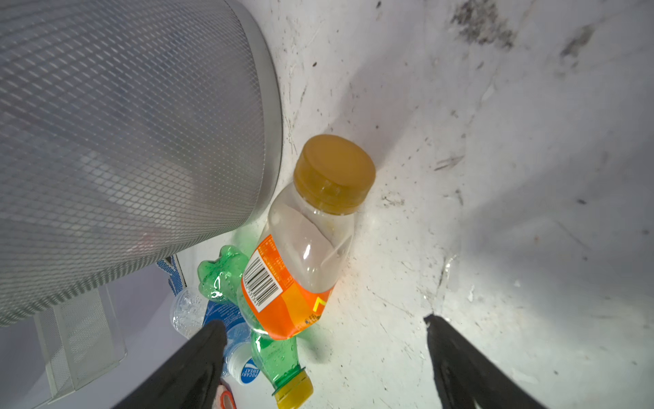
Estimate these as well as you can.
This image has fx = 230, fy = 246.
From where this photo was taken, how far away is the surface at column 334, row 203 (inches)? It's 4.3 in away.
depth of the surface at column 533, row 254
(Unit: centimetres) Depth: 9.6 cm.
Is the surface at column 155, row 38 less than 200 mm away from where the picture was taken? Yes.
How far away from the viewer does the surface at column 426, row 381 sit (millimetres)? The depth is 143 mm.
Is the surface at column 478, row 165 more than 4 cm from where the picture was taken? Yes.
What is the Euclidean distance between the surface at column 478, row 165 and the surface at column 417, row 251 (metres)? roughly 0.053 m
